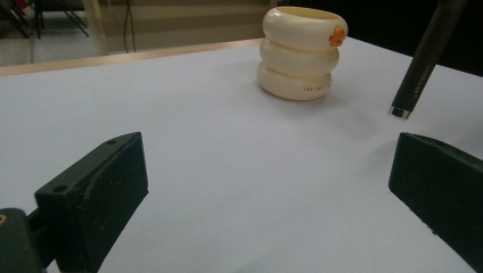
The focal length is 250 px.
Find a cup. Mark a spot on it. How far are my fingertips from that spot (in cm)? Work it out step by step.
Where the fingertips would meet: at (264, 150), depth: about 11.2 cm
Cup: at (296, 54), depth: about 28.5 cm
Ahead = object depth - fingertip depth = 28.5 - 11.2 = 17.3 cm
Right of the fingertips: about 5.4 cm
Down from the fingertips: about -10.2 cm
Distance = sqrt(ahead^2 + right^2 + down^2) = sqrt(17.3^2 + 5.4^2 + (-10.2)^2) = 20.8 cm
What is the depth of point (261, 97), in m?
0.319
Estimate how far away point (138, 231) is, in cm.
15.5
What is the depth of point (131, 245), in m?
0.148
